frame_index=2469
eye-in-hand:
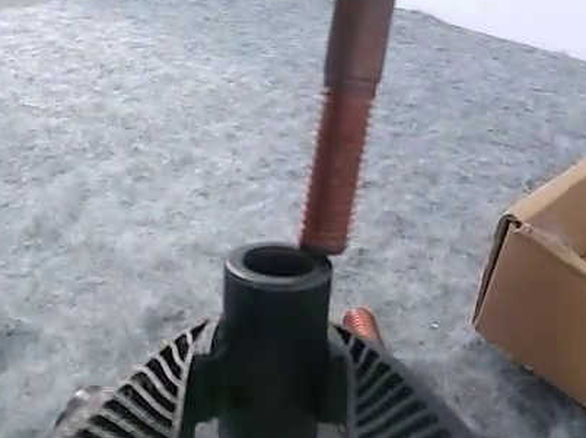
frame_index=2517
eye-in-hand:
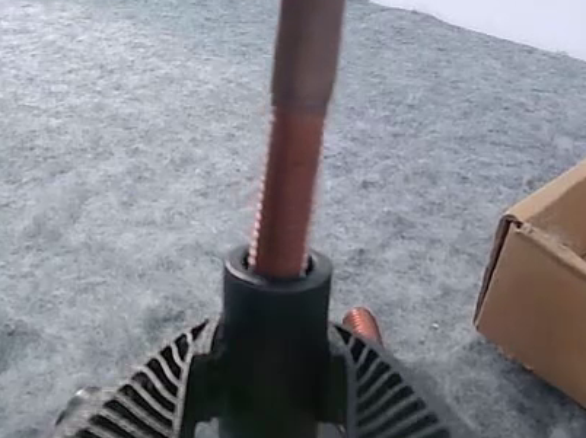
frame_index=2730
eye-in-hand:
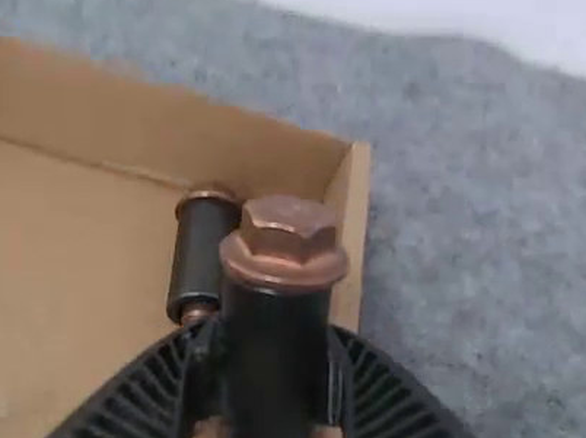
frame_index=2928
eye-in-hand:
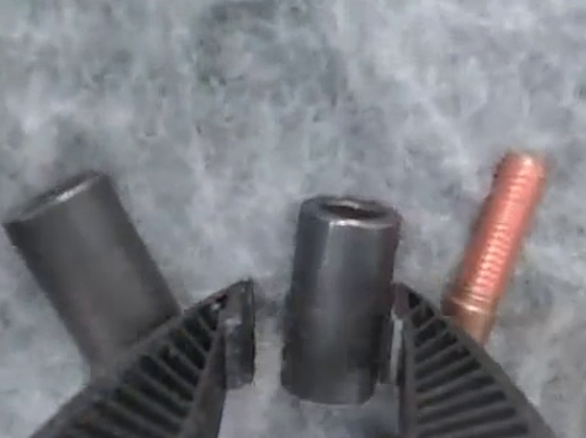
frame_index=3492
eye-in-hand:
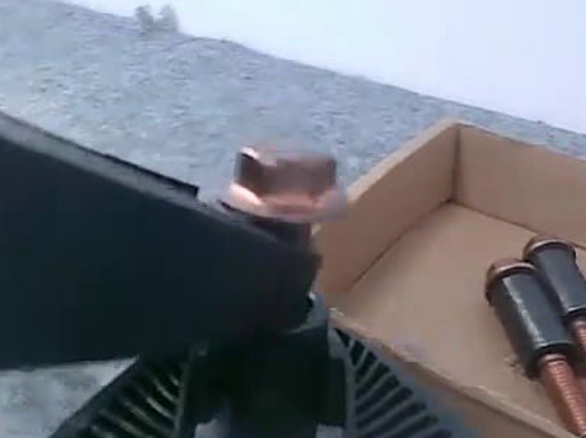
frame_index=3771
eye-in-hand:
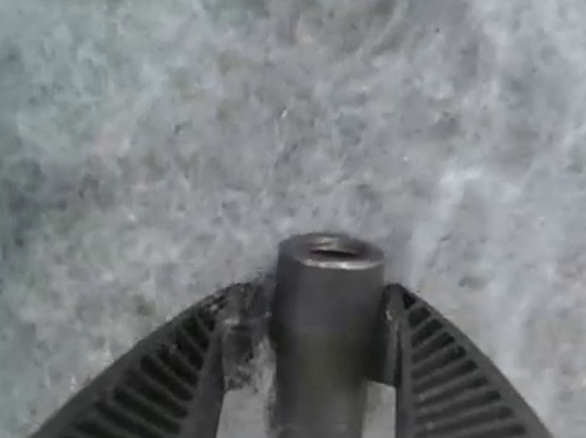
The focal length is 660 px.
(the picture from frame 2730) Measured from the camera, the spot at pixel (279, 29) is 13.8 in away.
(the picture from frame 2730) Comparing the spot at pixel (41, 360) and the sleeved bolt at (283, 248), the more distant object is the spot at pixel (41, 360).
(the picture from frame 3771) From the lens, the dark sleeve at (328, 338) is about 4.5 in away.
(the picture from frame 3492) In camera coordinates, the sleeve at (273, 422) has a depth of 4.6 in.
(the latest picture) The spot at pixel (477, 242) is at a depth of 5.3 in.
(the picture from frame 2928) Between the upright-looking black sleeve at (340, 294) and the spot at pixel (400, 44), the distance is 1.9 in.
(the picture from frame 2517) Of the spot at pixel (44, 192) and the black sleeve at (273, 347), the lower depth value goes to the black sleeve at (273, 347).
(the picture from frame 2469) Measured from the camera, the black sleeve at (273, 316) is 4.3 in away.
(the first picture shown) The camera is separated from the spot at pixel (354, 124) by 4.1 in.
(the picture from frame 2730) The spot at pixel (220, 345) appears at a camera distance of 4.5 in.
